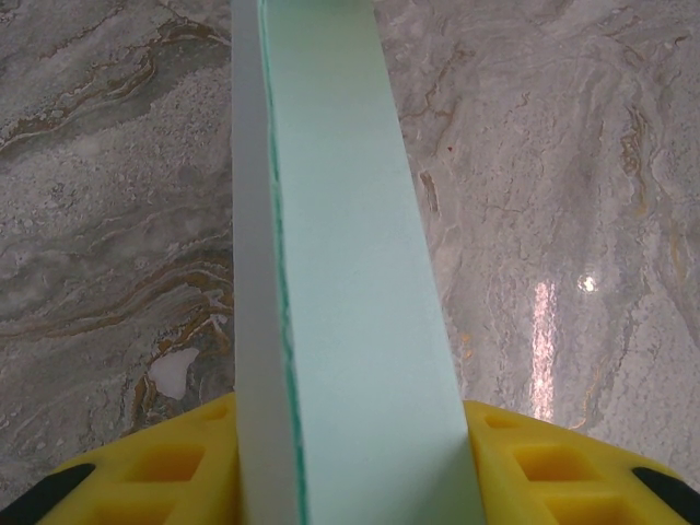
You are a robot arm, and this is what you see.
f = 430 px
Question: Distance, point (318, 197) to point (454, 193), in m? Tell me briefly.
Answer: The estimated distance from point (454, 193) to point (318, 197) is 0.153 m.

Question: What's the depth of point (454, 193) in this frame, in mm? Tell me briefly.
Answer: In camera coordinates, point (454, 193) has a depth of 224 mm.

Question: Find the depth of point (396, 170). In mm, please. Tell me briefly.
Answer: From the viewpoint of this photo, point (396, 170) is 96 mm away.

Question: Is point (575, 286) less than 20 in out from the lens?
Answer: yes

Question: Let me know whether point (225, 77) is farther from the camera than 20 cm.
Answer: yes

